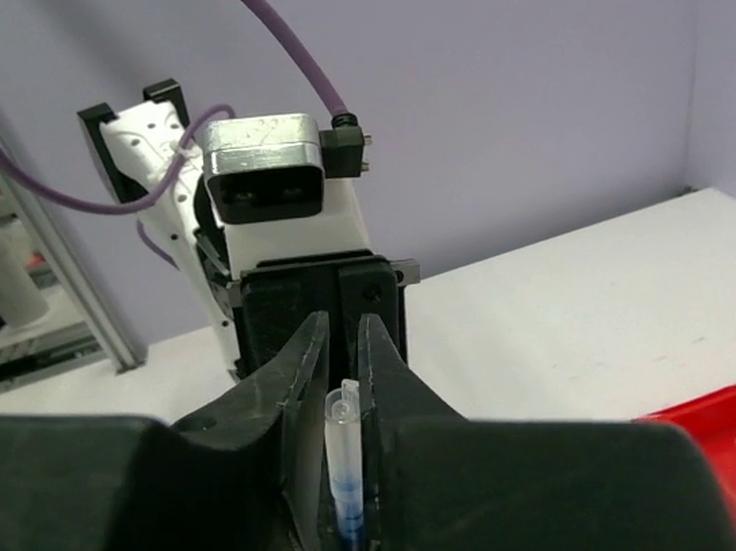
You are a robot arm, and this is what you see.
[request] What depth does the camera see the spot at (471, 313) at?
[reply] 769 mm
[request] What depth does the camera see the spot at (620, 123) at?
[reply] 865 mm
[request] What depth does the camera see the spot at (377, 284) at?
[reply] 208 mm
